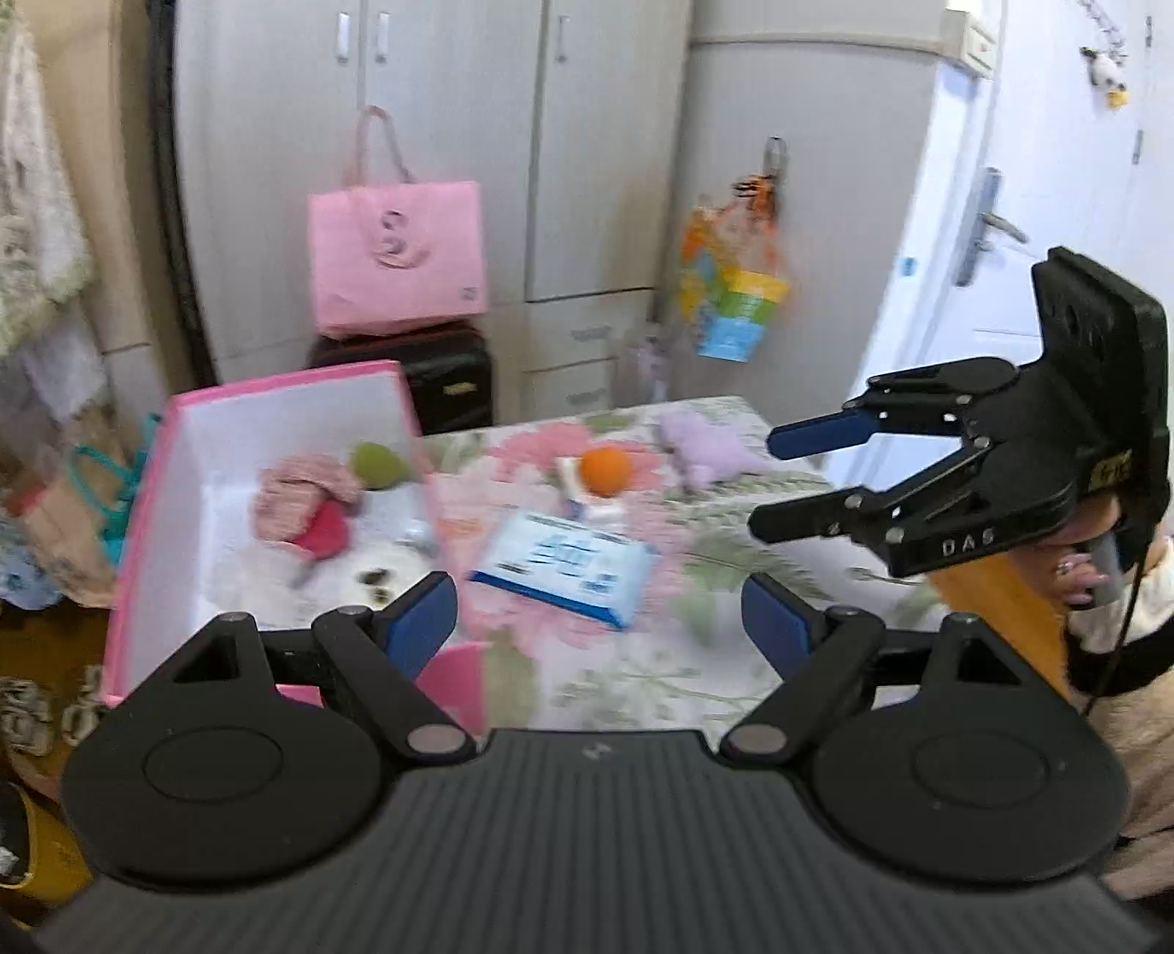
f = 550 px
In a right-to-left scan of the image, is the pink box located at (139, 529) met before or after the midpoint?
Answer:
After
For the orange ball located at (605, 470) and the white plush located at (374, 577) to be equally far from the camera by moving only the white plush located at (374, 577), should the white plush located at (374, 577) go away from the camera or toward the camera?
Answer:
Away from the camera
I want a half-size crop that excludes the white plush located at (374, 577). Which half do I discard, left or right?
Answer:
Left
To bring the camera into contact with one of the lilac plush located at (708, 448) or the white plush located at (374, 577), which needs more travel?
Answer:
The lilac plush
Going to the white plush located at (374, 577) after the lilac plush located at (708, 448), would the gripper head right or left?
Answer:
Left
